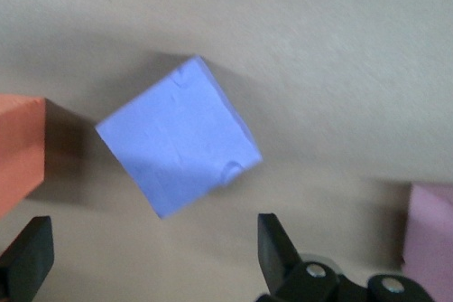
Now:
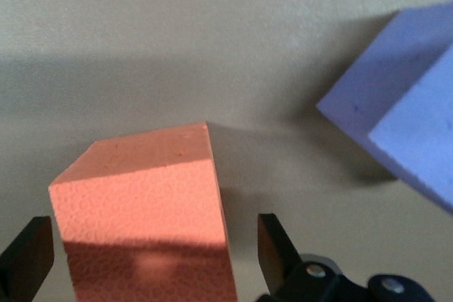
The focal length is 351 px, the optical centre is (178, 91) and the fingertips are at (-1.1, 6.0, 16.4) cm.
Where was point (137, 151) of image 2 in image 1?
out of view
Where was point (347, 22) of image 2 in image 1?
[154, 53]
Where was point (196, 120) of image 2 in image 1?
[38, 95]
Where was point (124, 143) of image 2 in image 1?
out of view
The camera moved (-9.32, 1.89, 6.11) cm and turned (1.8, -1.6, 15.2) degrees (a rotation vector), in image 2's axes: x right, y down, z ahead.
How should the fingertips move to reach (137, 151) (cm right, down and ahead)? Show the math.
Match in image 1: out of view, so can't triangulate
Depth: about 14.7 cm
Right of the camera = (x - centre x) * depth / focal length = (137 - 178) * 14.7 / 351 = -1.7 cm
Down from the camera = (y - centre y) * depth / focal length = (151 - 91) * 14.7 / 351 = 2.5 cm
From the fingertips = (right, down, depth) - fingertips = (-1.7, 2.5, 14.7) - (-1.1, 6.0, 16.4) = (-0.6, -3.5, -1.7) cm
Between the fingers? no
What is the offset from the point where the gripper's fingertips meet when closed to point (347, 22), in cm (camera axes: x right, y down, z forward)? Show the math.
Match in image 1: (154, 53)
Lens distortion: small
Without the rotation = (154, 53) rotated by (-1.8, 1.6, -15.2) degrees = (156, 70)
Shift in x = 156 - 347 = -191 px
Pixels from centre = 156 - 178 = -22 px
Depth = (focal length * move right - pixels from centre * move ahead) / shift = (351 * (-9.32) - (-22) * 6.11) / (-191) = (-3271.32 - (-134.42)) / (-191) = -3136.9 / (-191) = 16.4 cm
Right of the camera = (x - centre x) * depth / focal length = (347 - 178) * 16.4 / 351 = 7.9 cm
Down from the camera = (y - centre y) * depth / focal length = (22 - 91) * 16.4 / 351 = -3.2 cm
From the fingertips = (right, down, depth) - fingertips = (7.9, -3.2, 16.4) - (-1.1, 6.0, 16.4) = (9.0, -9.2, 0.0) cm
Between the fingers? no
